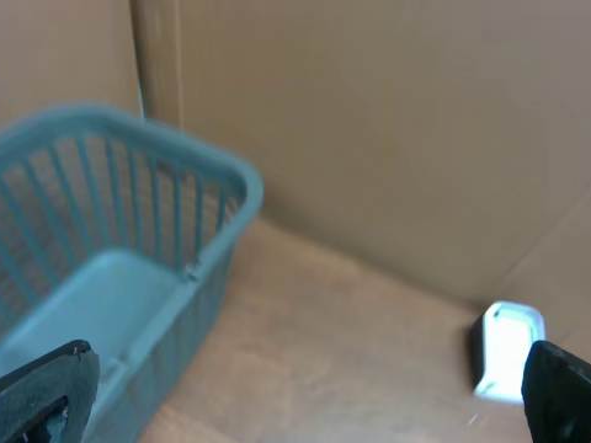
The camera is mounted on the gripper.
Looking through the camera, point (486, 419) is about 0.605 m away.
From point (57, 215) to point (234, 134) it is 0.320 m.
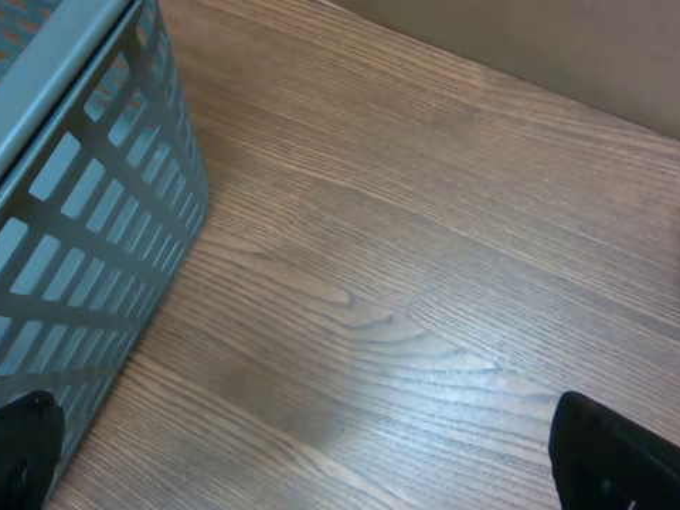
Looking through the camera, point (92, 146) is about 0.175 m away.
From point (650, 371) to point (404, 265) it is 0.210 m.
